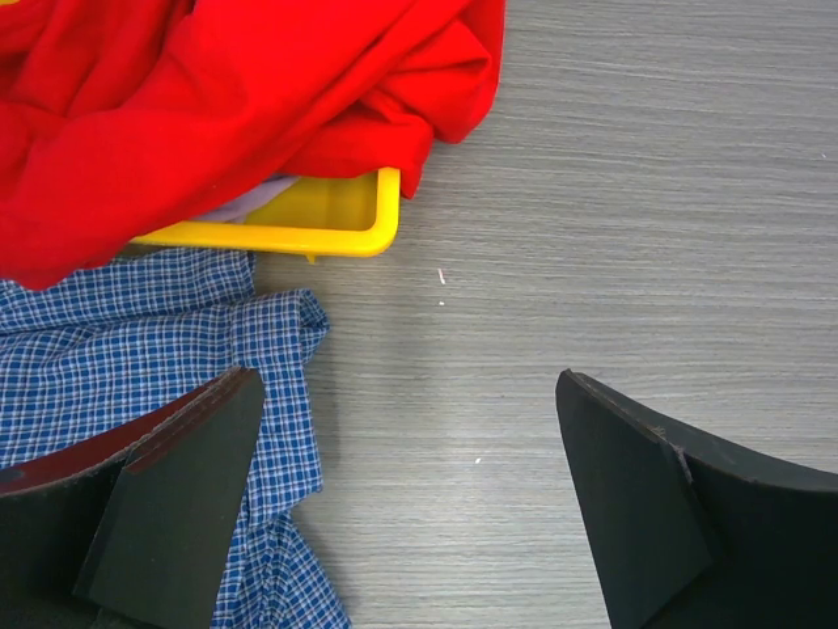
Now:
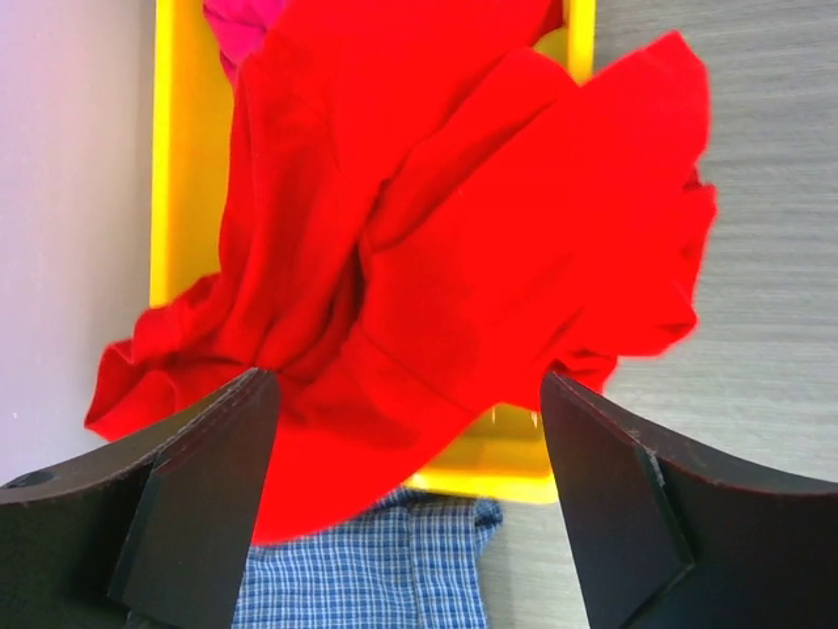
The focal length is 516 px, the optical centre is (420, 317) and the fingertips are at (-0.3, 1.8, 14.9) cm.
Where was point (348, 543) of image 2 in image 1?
[160, 334]
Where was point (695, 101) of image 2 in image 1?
out of view
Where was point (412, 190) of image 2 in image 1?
out of view
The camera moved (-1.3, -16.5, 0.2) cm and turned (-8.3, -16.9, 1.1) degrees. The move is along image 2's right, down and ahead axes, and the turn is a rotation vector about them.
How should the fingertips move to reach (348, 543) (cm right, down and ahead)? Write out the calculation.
Match in image 1: (160, 334)
Lens distortion: small
With the camera's turn undone = (160, 334) rotated by (8.3, 16.9, -1.1) degrees = (330, 264)
Disparity in y = 264 - 543 = -279 px
Pixels from centre = 264 - 317 = -53 px
Depth = (focal length * move down - pixels from centre * move ahead) / disparity = (516 * (-16.5) - (-53) * 0.2) / (-279) = (-8514 - (-10.6)) / (-279) = -8503.4 / (-279) = 30.5 cm
Right of the camera = (x - centre x) * depth / focal length = (348 - 420) * 30.5 / 516 = -4.3 cm
Down from the camera = (y - centre y) * depth / focal length = (543 - 317) * 30.5 / 516 = 13.4 cm
Offset = (right, down, depth) - fingertips = (-4.3, 13.4, 30.5) - (-0.3, 1.8, 14.9) = (-4.0, 11.6, 15.6) cm
Between the fingers? no
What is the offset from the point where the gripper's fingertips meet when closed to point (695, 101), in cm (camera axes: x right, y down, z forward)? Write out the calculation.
Match in image 1: out of view, so can't triangulate
Depth ≈ 21.6 cm
Right of the camera ≈ 11.7 cm
Down from the camera ≈ -9.2 cm
Offset = (right, down, depth) - fingertips = (11.7, -9.2, 21.6) - (-0.3, 1.8, 14.9) = (12.0, -11.0, 6.7) cm
Between the fingers? no
